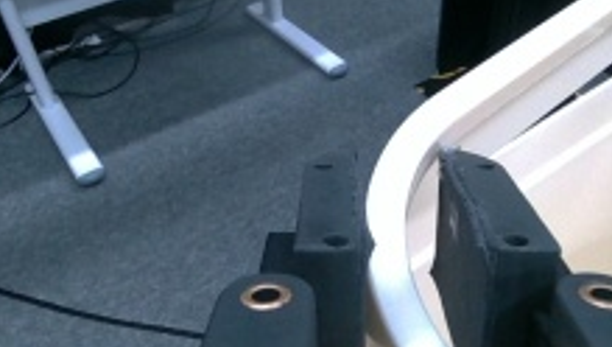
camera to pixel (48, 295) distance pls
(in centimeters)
Estimated at 127.6 centimeters.
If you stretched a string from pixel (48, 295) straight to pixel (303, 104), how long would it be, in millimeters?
Around 799 millimeters, point to point.
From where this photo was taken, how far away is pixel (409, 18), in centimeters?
Close to 200.6 centimeters.
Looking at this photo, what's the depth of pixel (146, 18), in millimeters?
About 2059 millimeters from the camera.
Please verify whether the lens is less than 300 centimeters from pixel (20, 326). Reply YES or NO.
YES
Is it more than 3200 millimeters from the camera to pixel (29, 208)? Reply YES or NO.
NO
